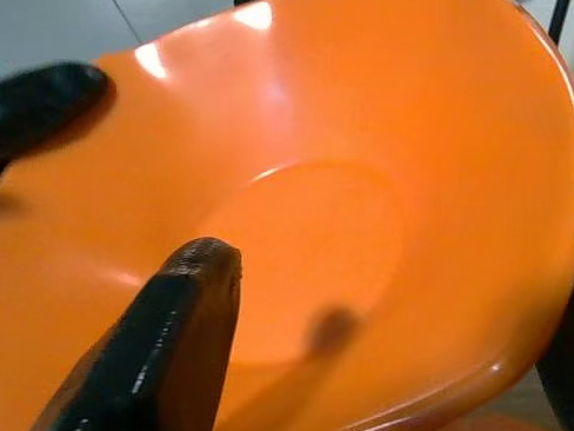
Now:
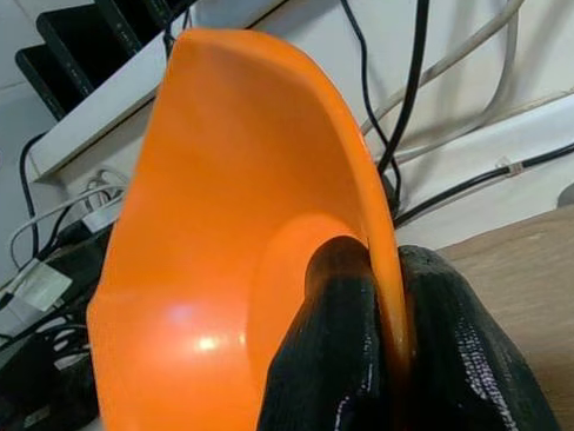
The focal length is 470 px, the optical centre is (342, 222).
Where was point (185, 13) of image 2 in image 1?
hidden
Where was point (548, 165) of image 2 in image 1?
out of view
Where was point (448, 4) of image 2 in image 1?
[571, 46]
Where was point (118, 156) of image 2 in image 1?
hidden
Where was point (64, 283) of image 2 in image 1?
hidden
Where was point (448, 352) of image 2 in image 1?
on the gripper
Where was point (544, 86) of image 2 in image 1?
out of view
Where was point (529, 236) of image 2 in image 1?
out of view
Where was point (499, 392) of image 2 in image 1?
on the gripper
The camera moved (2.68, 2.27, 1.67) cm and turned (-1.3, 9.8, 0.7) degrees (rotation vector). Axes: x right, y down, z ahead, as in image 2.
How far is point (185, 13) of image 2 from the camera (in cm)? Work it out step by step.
In image 1: hidden, so can't triangulate
Depth by eye ≈ 41.0 cm
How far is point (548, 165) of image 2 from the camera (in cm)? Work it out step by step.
In image 1: out of view, so can't triangulate
Depth by eye ≈ 34.2 cm
